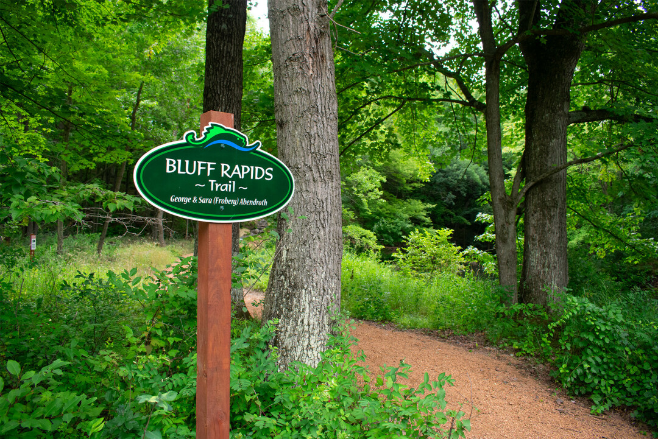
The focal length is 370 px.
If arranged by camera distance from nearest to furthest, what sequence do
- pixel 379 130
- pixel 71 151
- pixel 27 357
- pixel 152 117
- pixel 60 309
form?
pixel 27 357 → pixel 60 309 → pixel 71 151 → pixel 379 130 → pixel 152 117

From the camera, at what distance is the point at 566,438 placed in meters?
3.09

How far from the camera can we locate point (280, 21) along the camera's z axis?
314 centimetres

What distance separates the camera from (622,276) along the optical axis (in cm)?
955

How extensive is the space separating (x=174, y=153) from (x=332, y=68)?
6.54 ft

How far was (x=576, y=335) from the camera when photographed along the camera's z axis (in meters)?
3.89

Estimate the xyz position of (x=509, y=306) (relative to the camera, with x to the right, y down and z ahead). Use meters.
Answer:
(2.69, 1.30, 5.49)

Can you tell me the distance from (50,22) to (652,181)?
8572mm

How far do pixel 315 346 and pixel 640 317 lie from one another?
3.78 m

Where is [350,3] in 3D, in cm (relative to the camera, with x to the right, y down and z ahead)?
(39, -391, 663)

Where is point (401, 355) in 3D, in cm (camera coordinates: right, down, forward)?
(92, 172, 465)

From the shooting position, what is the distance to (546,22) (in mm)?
5566

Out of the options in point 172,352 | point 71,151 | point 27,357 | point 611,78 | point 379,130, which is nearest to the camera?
point 172,352

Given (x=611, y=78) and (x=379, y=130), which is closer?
(x=611, y=78)

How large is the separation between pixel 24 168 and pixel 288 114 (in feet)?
6.11

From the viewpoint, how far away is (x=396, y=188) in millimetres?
21844

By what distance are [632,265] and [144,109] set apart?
16.2 m

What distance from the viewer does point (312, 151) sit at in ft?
9.96

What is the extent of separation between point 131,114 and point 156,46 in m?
2.51

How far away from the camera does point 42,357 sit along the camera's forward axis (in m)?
2.54

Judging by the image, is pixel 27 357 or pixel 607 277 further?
pixel 607 277

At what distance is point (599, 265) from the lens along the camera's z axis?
396 inches
